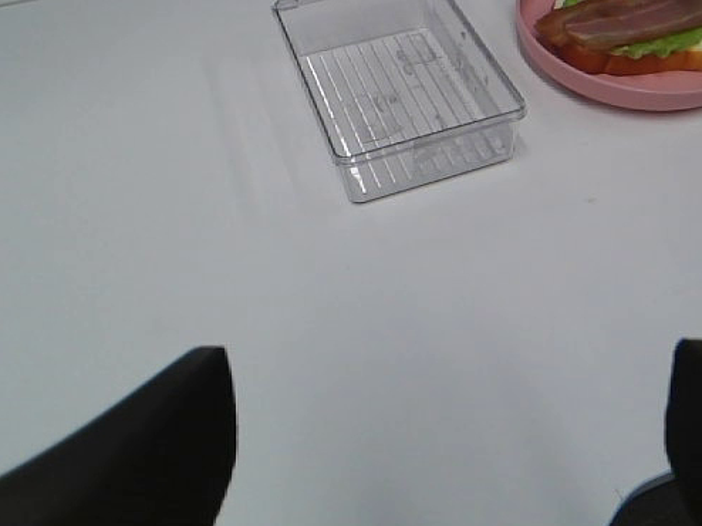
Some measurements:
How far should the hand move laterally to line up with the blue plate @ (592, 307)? I don't see the blue plate anywhere in the frame.
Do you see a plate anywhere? Yes
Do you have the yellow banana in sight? No
